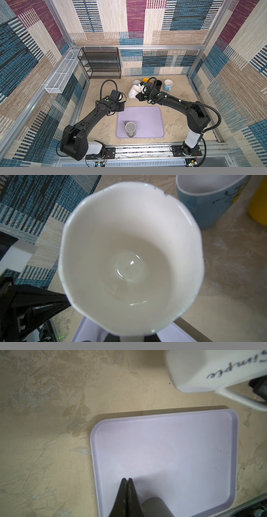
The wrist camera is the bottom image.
fingers to the lavender tray at (x=173, y=444) forward along the approach axis = 0.121 m
required lateral move for the lavender tray at (x=173, y=444) = Right
